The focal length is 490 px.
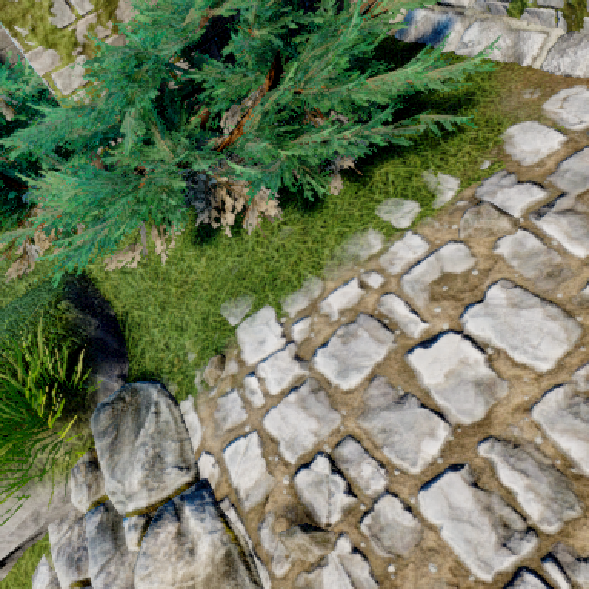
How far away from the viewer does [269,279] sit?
3.00 metres

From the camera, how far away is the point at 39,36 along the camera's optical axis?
3.16 m

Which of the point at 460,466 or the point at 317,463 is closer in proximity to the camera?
the point at 460,466

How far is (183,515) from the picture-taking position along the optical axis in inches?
94.3

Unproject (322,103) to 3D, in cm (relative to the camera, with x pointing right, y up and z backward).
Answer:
(12, 89, -225)

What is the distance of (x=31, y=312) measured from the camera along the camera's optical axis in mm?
3350

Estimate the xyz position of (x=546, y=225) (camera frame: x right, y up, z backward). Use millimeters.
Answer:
(1169, 331, -2385)

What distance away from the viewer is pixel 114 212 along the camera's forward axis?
7.48 ft

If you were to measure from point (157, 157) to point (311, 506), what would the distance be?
1.91 meters

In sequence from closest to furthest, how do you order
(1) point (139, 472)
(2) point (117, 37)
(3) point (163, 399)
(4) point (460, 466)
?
(4) point (460, 466), (1) point (139, 472), (3) point (163, 399), (2) point (117, 37)

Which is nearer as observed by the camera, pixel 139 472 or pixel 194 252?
pixel 139 472

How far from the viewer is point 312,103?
2.26 metres

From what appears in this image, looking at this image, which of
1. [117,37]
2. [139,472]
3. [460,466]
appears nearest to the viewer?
[460,466]

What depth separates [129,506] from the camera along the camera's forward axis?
2.54 metres

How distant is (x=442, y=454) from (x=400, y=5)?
93.5 inches

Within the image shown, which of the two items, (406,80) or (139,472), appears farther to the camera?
(139,472)

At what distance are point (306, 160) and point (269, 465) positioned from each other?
1418 millimetres

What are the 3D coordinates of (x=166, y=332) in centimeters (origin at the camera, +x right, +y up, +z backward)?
(-86, -25, -324)

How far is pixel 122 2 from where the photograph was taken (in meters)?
3.28

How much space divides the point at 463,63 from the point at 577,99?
1.11 meters

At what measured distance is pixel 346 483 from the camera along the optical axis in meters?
2.12

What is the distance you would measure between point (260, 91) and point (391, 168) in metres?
0.94

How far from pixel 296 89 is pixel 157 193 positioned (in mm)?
866
